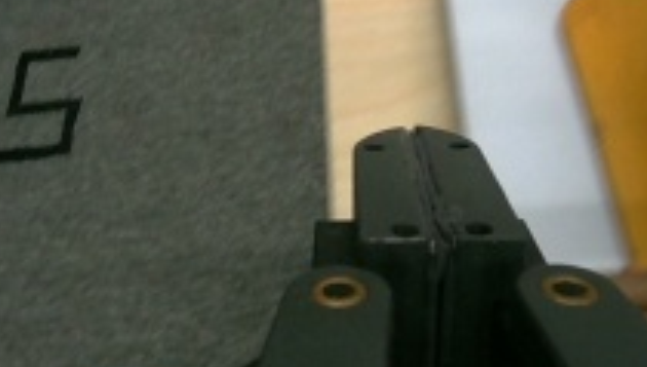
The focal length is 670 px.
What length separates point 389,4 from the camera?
24.3 centimetres

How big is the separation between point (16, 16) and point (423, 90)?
3.538ft

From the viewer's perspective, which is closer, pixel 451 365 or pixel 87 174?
pixel 451 365

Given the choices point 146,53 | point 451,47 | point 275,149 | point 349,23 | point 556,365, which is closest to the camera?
point 556,365

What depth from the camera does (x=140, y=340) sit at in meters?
0.86

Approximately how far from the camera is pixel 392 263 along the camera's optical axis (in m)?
0.08

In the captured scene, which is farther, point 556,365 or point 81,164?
point 81,164

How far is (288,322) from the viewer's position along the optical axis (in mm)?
66

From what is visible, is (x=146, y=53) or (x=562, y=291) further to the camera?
(x=146, y=53)

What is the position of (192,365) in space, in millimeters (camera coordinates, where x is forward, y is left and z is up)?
(845, 159, -222)

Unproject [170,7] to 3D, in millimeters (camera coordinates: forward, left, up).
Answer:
(1090, 248, 289)

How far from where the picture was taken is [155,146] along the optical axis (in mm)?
980

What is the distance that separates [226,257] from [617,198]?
2.472 ft

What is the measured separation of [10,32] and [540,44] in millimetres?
1094

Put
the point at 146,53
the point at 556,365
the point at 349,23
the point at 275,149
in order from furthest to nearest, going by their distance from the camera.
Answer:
1. the point at 146,53
2. the point at 275,149
3. the point at 349,23
4. the point at 556,365

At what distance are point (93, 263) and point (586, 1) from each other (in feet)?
2.72

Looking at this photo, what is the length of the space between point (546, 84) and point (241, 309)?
2.341ft

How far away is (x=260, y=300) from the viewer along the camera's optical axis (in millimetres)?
867

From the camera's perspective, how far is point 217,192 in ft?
3.08

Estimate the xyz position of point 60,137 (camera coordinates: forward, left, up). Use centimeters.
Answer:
(100.8, 38.9, 7.0)

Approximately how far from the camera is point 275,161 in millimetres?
947

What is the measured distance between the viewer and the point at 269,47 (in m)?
1.03

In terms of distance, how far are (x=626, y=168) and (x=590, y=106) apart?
21 mm
